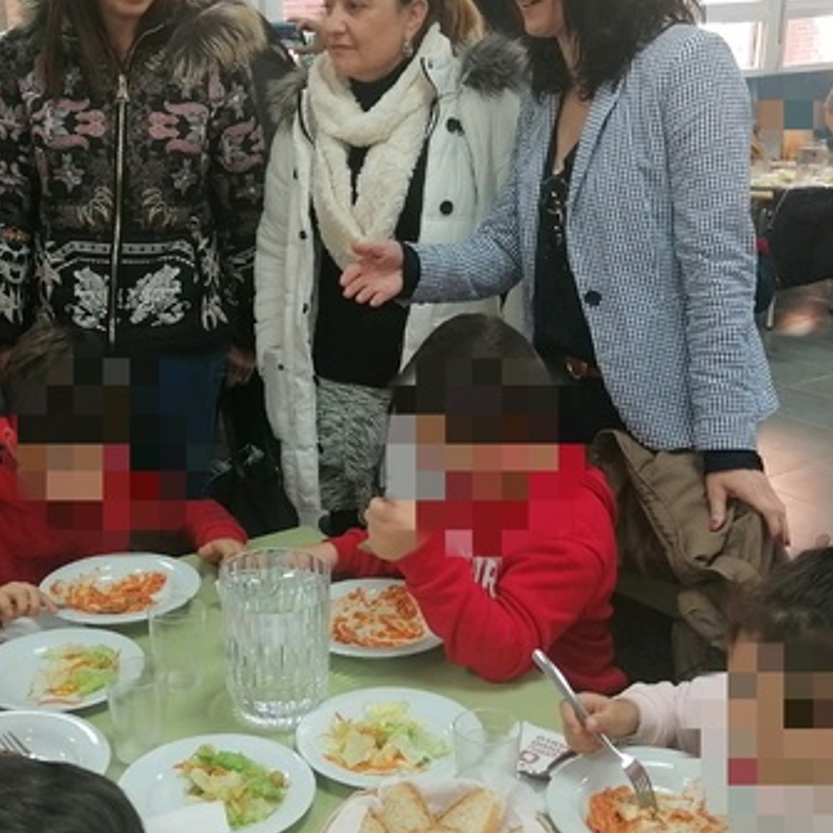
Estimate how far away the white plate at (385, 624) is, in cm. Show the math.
Edges: (331, 640), (439, 640)
Physical size ≈ 15.1 cm
Size in pixels = 439 − 331 = 108 px
Focal length ≈ 1260 px
Depth = focal length × physical size ÷ size in pixels = 1260 × 15.1 ÷ 108 = 176.2 cm
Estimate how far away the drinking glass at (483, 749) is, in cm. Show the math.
Edges: (487, 711), (487, 780)
Physical size ≈ 7.4 cm
Size in pixels = 780 − 711 = 69 px
Depth = focal length × physical size ÷ size in pixels = 1260 × 7.4 ÷ 69 = 135.1 cm
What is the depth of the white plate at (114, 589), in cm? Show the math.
Edges: (40, 586), (201, 586)
Physical size ≈ 25.8 cm
Size in pixels = 201 − 40 = 161 px
Depth = focal length × physical size ÷ size in pixels = 1260 × 25.8 ÷ 161 = 201.9 cm
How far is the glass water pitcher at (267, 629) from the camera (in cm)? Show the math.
Edges: (273, 548), (273, 730)
Physical size ≈ 23.2 cm
Size in pixels = 730 − 548 = 182 px
Depth = focal length × physical size ÷ size in pixels = 1260 × 23.2 ÷ 182 = 160.6 cm
